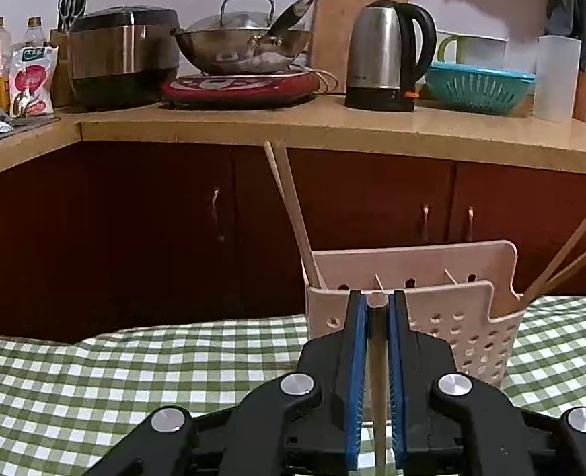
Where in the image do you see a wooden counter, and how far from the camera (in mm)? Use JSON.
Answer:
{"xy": [378, 128], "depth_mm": 603}

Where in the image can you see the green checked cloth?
(42, 414)

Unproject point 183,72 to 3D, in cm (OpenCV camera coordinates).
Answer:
(-31.3, -43.3, 103.7)

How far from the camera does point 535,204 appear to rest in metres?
0.588

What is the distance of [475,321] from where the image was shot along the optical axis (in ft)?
0.961

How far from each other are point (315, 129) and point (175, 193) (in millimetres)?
296

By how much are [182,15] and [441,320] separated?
124.1 cm

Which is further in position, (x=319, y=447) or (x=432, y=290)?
(x=432, y=290)

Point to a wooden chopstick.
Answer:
[378,414]

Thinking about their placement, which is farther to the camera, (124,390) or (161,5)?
(161,5)

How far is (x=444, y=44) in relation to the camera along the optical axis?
83.8 centimetres

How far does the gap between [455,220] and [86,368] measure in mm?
572

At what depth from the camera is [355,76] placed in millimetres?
790

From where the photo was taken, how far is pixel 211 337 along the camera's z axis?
0.463 meters

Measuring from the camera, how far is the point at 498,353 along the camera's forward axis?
1.041 feet

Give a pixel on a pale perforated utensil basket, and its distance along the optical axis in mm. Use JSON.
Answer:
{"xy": [449, 306], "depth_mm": 283}

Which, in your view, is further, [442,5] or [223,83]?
[442,5]

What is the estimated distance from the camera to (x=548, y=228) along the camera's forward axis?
0.599 metres

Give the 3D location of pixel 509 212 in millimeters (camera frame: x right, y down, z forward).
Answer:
(348, -39, 605)

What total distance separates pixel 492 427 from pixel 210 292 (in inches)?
31.26

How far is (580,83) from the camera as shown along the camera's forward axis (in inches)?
35.48
